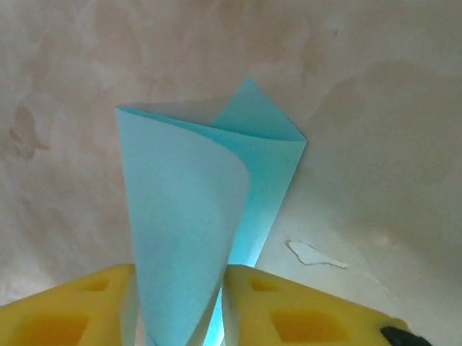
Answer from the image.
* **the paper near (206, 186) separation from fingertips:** 1.4 in.
